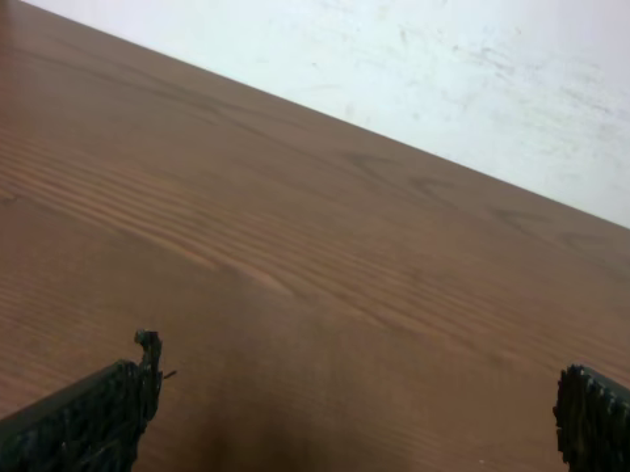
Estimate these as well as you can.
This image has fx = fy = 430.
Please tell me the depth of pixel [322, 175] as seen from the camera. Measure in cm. I'd estimate 46.9cm.
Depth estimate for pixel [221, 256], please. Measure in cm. 33.6cm, roughly.
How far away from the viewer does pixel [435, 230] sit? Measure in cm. The depth is 44.3cm.
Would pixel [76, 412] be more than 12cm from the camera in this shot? No
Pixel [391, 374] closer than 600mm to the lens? Yes
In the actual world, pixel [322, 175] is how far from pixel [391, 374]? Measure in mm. Around 246mm.
